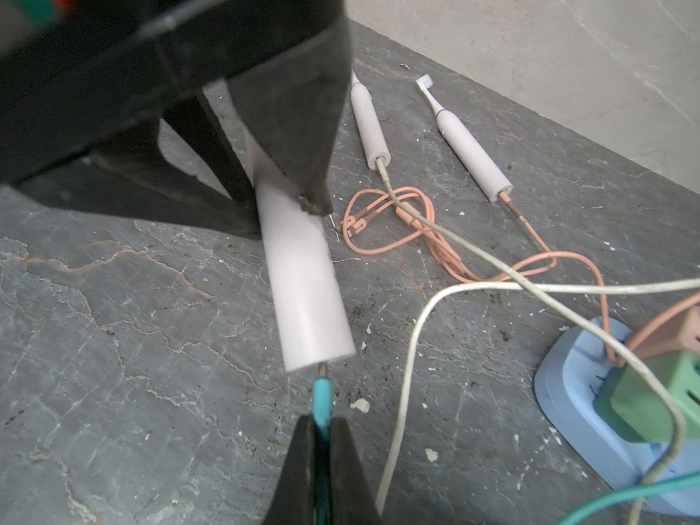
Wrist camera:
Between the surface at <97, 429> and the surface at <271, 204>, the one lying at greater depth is the surface at <97, 429>.
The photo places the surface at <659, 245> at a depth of 371 millimeters.
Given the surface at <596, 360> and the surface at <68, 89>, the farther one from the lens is the surface at <596, 360>.
